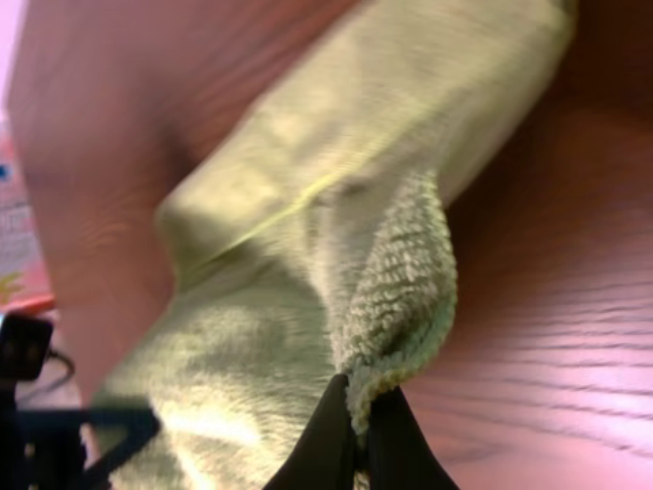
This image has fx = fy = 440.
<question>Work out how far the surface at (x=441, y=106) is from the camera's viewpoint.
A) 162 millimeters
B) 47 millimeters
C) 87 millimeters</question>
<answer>A</answer>
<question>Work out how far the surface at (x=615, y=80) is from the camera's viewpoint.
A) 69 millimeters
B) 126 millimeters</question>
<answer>B</answer>
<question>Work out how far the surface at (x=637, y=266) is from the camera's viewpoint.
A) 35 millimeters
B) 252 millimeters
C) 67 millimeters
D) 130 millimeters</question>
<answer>D</answer>
